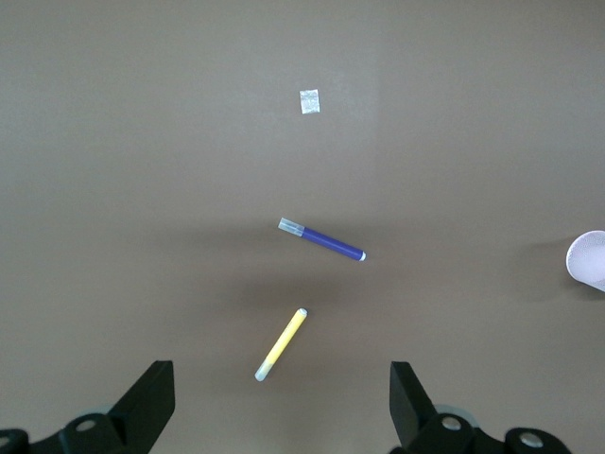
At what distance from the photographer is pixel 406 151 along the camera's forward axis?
1.666ft

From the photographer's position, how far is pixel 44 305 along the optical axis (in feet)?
1.774

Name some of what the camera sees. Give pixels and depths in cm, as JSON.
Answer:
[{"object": "yellow pen", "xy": [281, 343], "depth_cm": 55.0}, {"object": "pale scrap", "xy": [309, 101], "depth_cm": 49.1}]

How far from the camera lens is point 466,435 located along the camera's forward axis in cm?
9.8

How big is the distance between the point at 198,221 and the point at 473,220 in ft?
1.297

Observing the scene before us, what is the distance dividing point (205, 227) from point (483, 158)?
15.93 inches

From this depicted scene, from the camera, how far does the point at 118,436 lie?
104 mm

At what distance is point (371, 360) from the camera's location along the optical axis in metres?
0.573

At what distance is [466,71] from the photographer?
48.8cm

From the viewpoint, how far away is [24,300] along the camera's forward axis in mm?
538

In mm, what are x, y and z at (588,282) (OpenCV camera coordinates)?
(414, 75, 531)

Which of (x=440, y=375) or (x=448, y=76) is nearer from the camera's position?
(x=448, y=76)

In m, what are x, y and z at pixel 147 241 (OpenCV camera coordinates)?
(-0.226, 0.015, 0.525)

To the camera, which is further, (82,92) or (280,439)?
(280,439)

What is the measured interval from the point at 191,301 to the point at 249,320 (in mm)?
90

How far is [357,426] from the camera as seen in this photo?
0.597m

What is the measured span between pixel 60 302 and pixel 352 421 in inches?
19.28

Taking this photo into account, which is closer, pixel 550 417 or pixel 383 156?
pixel 383 156
